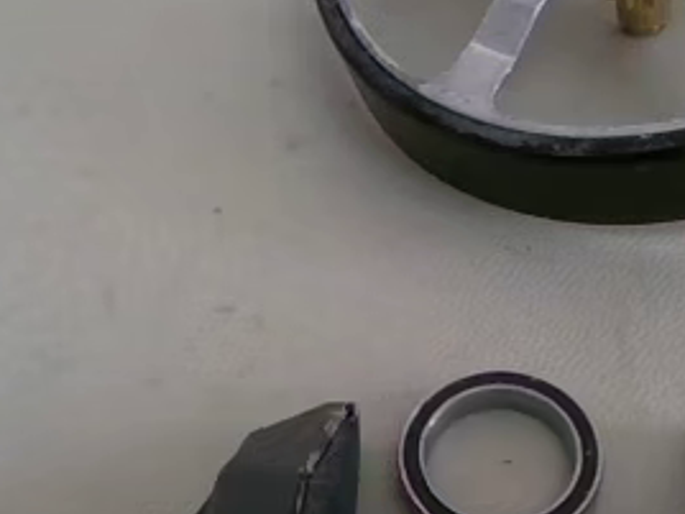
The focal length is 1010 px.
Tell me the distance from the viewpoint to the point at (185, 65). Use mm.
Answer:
136
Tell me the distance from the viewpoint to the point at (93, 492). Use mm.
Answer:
103
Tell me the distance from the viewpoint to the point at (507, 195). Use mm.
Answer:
109
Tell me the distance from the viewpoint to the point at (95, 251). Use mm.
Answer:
122
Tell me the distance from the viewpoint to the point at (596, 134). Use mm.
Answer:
95
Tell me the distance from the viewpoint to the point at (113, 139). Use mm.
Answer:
132
